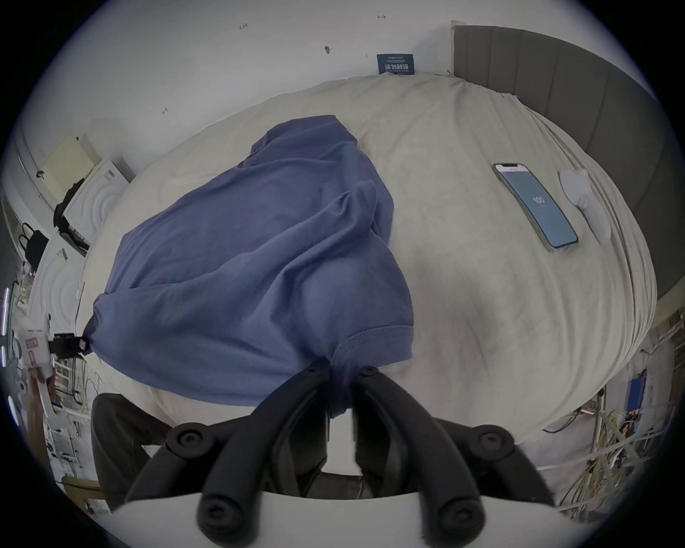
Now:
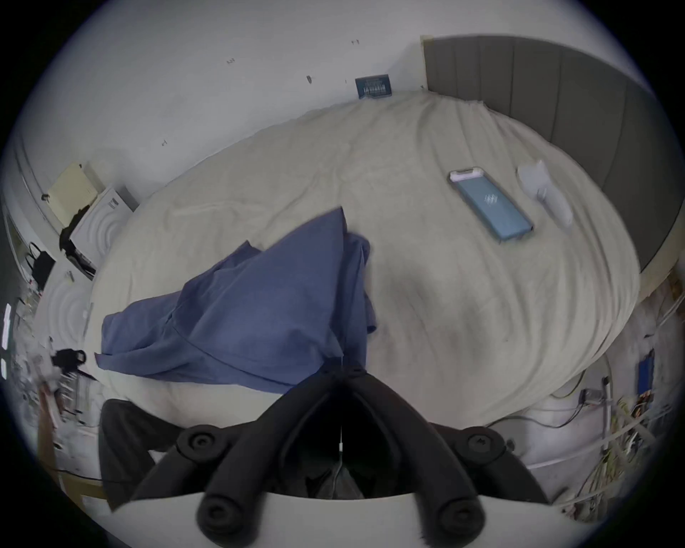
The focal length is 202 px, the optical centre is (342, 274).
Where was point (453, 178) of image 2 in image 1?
[499, 170]
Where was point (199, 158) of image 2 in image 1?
[203, 128]
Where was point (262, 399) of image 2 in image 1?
hidden
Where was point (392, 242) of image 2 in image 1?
[442, 235]
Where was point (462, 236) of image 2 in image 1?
[516, 238]
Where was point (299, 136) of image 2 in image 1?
[316, 106]
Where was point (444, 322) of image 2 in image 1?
[500, 341]
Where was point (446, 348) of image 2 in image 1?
[500, 371]
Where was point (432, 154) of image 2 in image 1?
[473, 139]
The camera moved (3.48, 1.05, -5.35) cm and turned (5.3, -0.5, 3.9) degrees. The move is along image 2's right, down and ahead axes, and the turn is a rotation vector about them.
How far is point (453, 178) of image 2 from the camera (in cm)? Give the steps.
Same point in image 1: (499, 170)
Lens distortion: too large to triangulate
Depth by eye ≈ 26.4 cm
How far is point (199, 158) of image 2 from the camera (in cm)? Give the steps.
Same point in image 1: (203, 128)
Lens distortion: too large to triangulate
Depth by eye ≈ 91.4 cm
